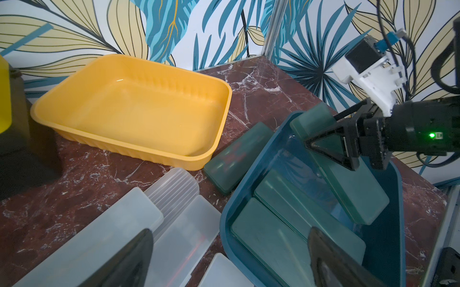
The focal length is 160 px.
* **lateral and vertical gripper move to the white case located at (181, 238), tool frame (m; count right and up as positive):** -0.08, -0.16
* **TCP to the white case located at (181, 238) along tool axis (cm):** 10
